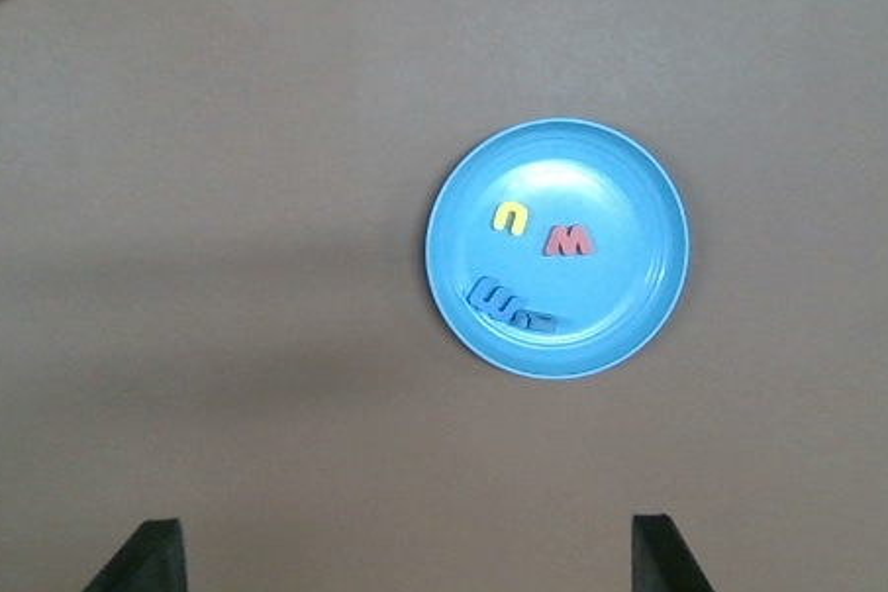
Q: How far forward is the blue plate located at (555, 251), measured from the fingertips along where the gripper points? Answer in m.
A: 0.427
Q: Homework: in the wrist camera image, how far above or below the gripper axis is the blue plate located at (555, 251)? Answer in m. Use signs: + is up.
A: 0.010
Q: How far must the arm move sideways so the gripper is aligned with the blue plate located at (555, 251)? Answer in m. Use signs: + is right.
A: 0.088
